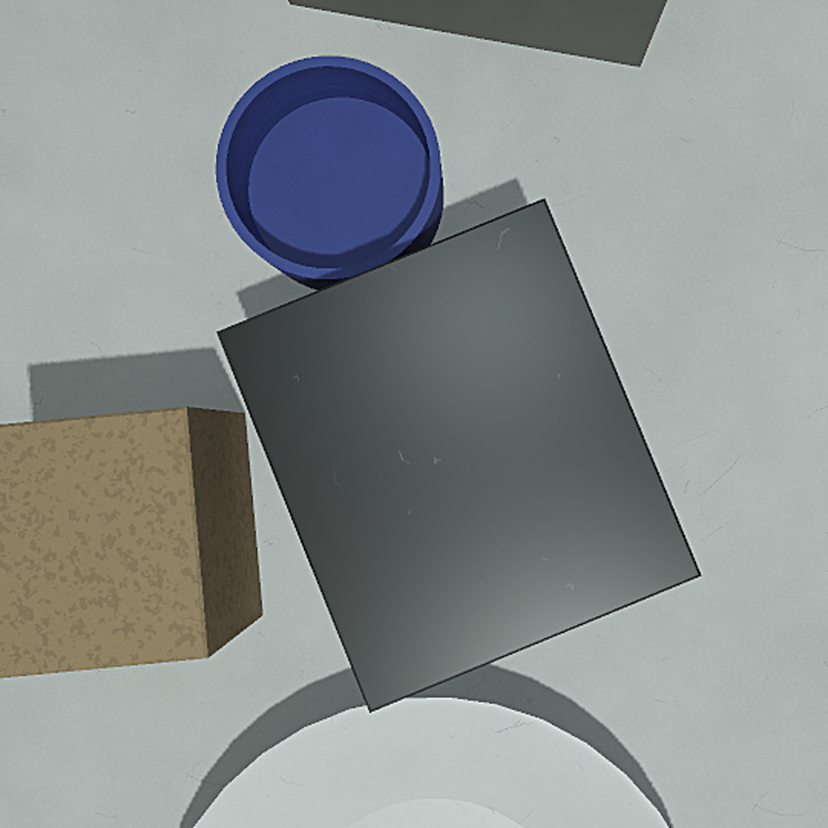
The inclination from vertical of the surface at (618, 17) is 0°.
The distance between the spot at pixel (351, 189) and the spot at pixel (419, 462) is 94 mm.
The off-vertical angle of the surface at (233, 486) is 0°.
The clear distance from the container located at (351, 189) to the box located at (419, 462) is 3 mm.
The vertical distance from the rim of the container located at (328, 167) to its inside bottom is 22 mm.
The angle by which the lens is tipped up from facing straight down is 5°.
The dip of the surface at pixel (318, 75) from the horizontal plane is 89°.
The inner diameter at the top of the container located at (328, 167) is 57 mm.
